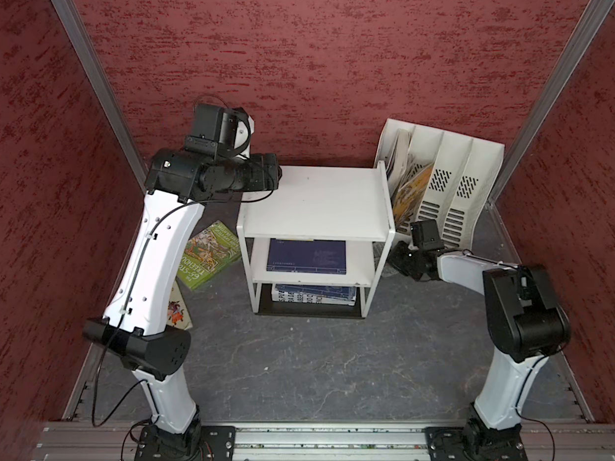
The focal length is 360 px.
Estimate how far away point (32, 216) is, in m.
0.73
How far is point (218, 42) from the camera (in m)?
0.88
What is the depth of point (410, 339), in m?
0.91
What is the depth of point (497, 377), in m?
0.60
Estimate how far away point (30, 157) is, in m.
0.73
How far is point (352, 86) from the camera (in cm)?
97.2
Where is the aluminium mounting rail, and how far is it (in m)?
(256, 446), 0.767 m
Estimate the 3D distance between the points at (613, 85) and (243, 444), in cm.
112.5
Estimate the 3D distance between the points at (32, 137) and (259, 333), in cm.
65.9
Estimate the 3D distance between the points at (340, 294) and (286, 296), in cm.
14.0
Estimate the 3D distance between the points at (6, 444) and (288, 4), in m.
1.06
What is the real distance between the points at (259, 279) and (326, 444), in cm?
38.1
